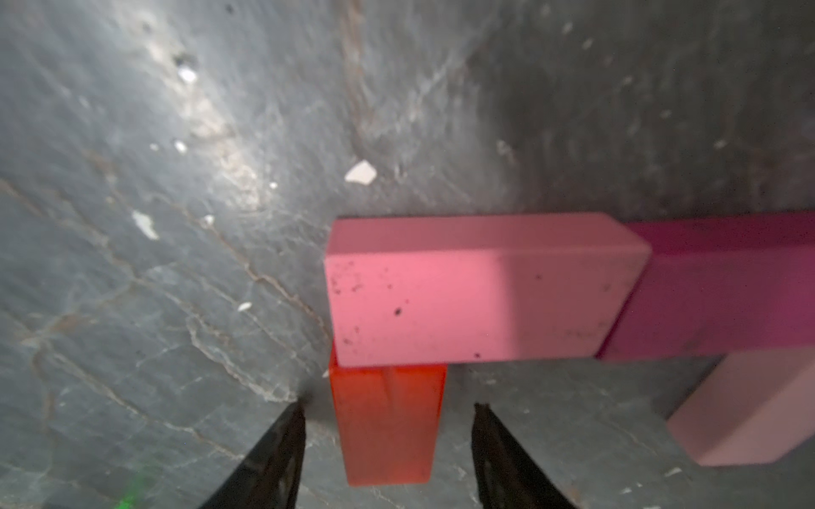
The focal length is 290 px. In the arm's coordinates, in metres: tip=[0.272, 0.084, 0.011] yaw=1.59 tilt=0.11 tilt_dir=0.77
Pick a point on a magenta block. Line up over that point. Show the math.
Magenta block: pixel (723, 291)
Where the gripper would land: (393, 403)
Offset right in the picture: about 0.067 m
Offset up in the picture: about 0.057 m
Picture right, in the arm's axes = (cos(yaw), sin(yaw)) = (cos(1.59), sin(1.59)) = (-0.019, 1.000)
Picture up, in the arm's axes = (-sin(yaw), cos(yaw)) = (-1.000, -0.019)
Move = offset right * picture right + offset up * picture up = 0.067 * (-0.019, 1.000) + 0.057 * (-1.000, -0.019) = (-0.058, 0.066) m
Target = tip + move = (0.272, 0.084) + (-0.058, 0.066) = (0.214, 0.150) m
Length of the move = sqrt((-0.058)^2 + 0.066^2) = 0.088 m
Lined up already (within 0.02 m)? 0.088 >= 0.02, so no
